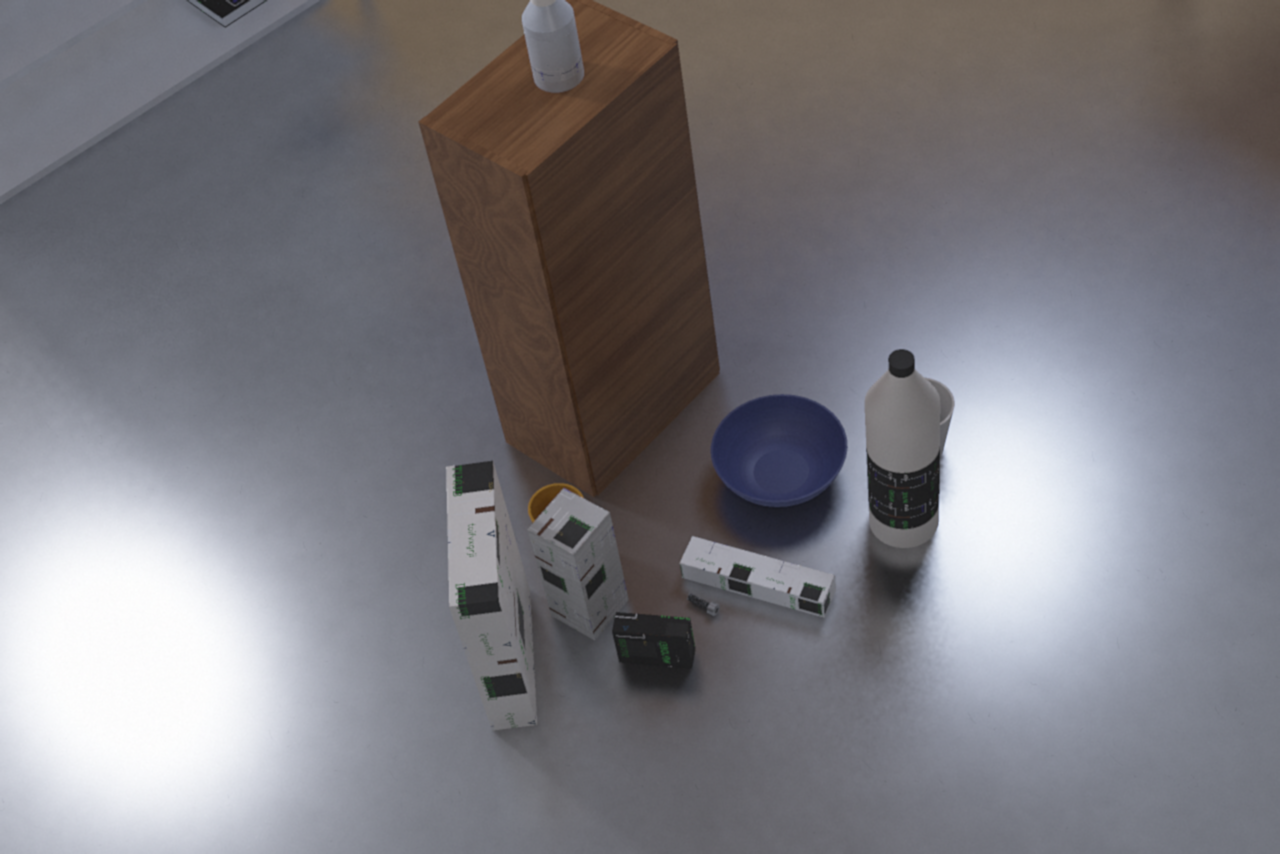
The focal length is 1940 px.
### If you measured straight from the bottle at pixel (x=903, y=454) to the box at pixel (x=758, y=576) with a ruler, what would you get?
0.8 ft.

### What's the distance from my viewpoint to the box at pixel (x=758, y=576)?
7.8 ft.

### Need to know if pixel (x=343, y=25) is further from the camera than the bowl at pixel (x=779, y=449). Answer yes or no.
Yes.

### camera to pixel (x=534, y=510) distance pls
7.9 ft.

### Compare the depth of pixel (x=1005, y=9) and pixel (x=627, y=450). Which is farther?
Pixel (x=1005, y=9).

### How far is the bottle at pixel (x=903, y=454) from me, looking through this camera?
7.5 ft.

